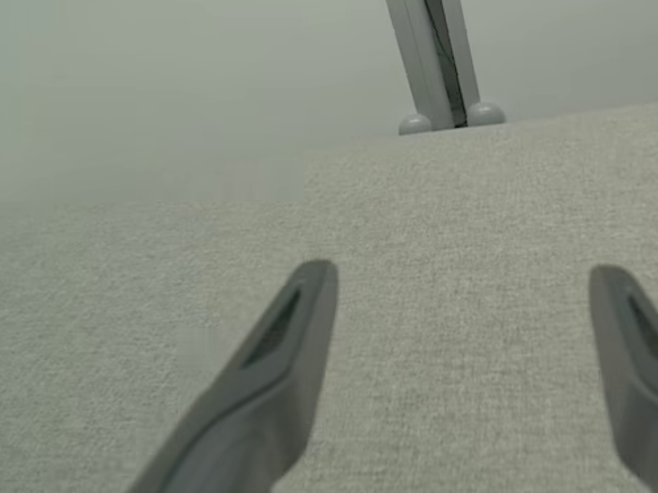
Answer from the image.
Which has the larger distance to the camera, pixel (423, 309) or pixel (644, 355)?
Pixel (423, 309).

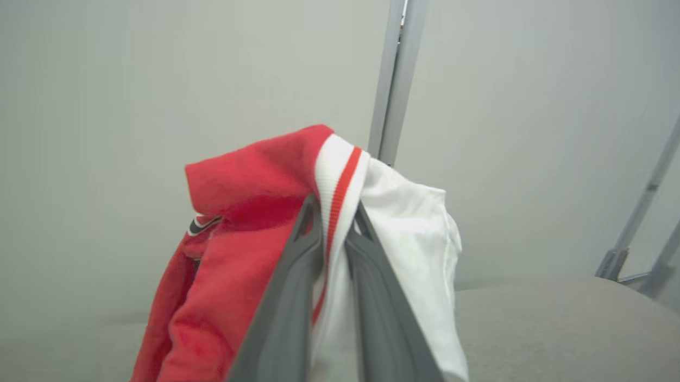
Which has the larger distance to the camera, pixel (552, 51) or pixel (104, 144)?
Pixel (552, 51).

